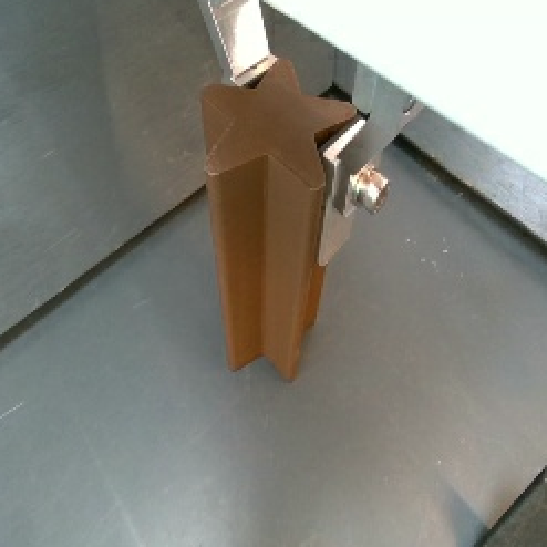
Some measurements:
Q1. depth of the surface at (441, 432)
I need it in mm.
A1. Approx. 173 mm

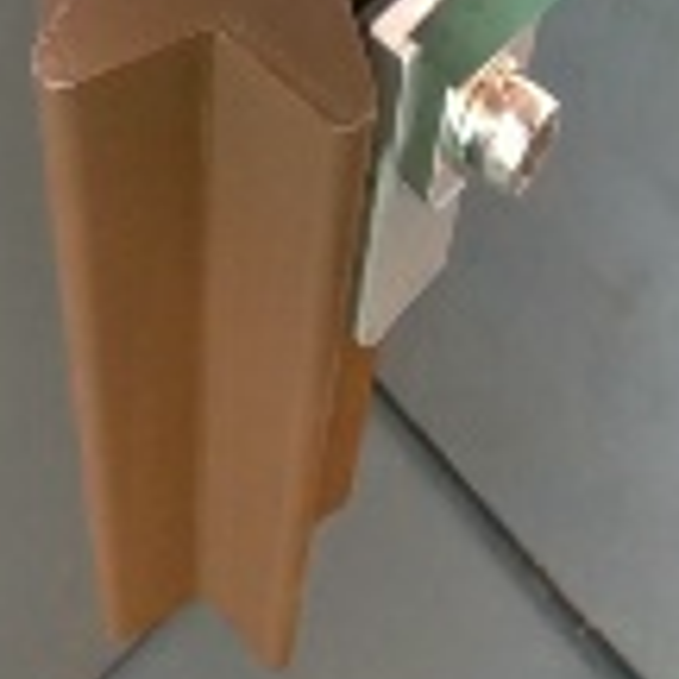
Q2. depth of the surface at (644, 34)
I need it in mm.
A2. Approx. 404 mm

